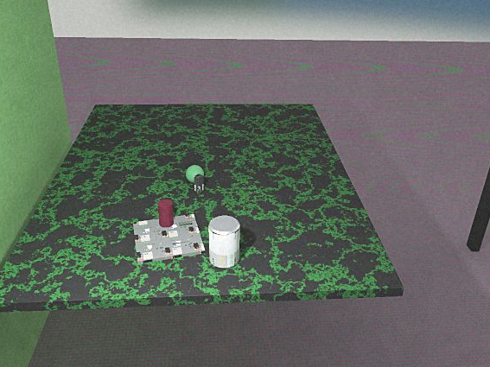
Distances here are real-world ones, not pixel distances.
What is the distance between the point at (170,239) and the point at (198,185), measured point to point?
24 centimeters
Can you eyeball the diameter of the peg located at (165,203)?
4 centimeters
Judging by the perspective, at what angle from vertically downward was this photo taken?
59°
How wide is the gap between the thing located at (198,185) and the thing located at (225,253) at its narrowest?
27 centimeters
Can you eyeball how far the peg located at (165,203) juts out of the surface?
7 centimeters
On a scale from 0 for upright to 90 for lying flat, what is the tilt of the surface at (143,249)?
90°
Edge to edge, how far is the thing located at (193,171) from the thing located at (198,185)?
2 centimeters
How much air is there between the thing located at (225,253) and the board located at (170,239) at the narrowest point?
2 centimeters
